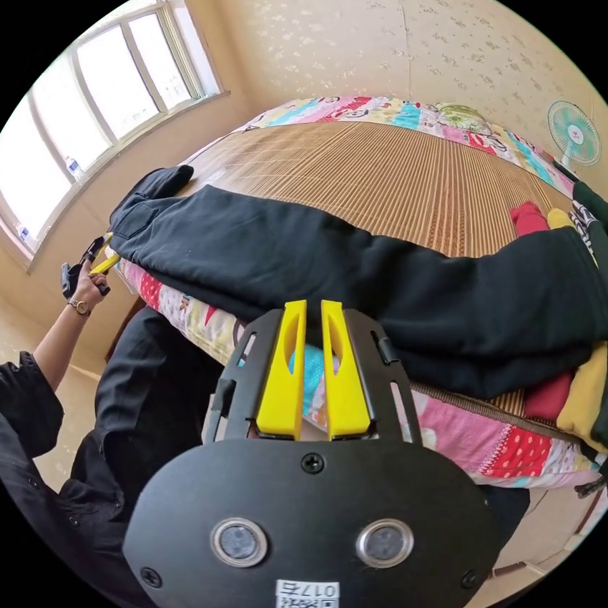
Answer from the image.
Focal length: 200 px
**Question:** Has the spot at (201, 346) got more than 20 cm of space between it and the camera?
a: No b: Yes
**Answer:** b

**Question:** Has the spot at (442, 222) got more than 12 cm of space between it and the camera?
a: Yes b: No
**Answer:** a

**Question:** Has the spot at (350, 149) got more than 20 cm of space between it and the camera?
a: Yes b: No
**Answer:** a

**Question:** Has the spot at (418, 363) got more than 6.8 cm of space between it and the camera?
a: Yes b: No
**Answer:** a

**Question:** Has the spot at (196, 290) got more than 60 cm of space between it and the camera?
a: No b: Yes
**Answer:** a

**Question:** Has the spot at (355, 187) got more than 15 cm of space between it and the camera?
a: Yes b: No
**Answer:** a

